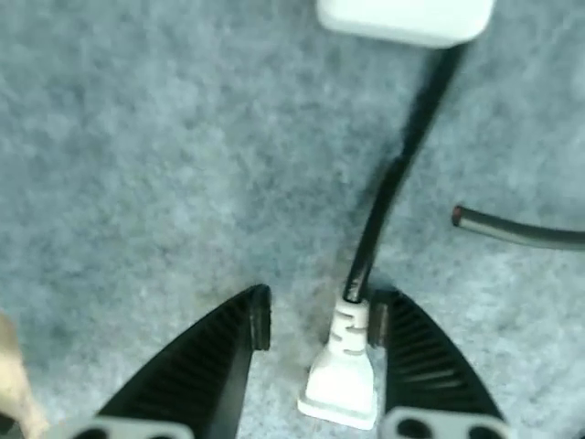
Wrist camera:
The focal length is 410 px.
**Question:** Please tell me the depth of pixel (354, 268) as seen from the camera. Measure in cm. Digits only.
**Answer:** 11.0

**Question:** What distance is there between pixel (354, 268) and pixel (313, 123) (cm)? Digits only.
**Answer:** 4.0

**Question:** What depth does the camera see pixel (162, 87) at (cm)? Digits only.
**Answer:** 9.4

